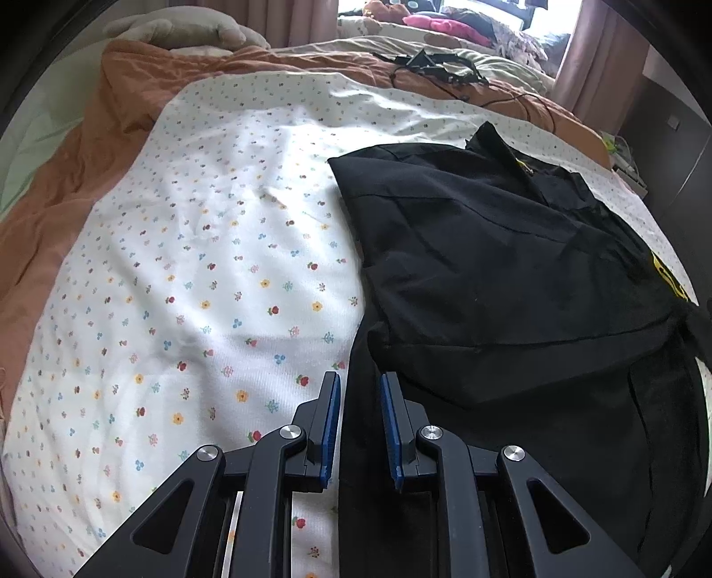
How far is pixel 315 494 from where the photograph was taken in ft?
0.391

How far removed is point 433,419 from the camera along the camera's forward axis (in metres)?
0.140

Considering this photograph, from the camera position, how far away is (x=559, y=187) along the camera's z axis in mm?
318

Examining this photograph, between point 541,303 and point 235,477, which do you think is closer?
point 235,477

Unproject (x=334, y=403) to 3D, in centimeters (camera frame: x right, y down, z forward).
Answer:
(-0.9, 3.5, 9.7)

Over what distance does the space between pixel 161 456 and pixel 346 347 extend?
143 millimetres

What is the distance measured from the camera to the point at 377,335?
156 millimetres

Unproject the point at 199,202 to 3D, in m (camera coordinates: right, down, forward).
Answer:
(-0.171, -0.115, 0.245)

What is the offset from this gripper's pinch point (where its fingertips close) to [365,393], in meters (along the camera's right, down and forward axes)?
(0.004, 0.008, 0.003)

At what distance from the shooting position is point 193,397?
144 millimetres

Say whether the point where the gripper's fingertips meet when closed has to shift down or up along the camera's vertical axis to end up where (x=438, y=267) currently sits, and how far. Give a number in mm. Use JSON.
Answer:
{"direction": "up", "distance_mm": 63}

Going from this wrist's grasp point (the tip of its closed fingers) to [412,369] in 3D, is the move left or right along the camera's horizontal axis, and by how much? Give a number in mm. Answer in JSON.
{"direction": "right", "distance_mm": 31}

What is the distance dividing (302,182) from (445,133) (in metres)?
0.269

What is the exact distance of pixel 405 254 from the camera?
0.198 meters

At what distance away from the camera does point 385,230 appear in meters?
0.211

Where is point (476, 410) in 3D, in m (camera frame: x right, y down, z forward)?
(0.070, 0.060, 0.144)

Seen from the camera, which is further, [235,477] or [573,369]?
[573,369]

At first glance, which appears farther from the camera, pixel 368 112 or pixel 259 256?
pixel 368 112

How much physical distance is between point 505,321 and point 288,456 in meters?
0.167

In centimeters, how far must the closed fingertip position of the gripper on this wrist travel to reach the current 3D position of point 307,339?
5.7

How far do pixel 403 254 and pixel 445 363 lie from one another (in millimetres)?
86

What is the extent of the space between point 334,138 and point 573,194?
1.259 feet

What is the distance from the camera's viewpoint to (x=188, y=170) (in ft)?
0.902

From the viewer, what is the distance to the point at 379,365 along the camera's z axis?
15.4 cm

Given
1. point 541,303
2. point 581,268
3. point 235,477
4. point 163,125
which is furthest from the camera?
point 163,125

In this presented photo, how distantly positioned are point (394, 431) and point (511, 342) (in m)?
0.132

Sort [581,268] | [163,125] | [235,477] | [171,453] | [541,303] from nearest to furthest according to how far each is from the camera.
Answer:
[235,477] → [171,453] → [541,303] → [581,268] → [163,125]
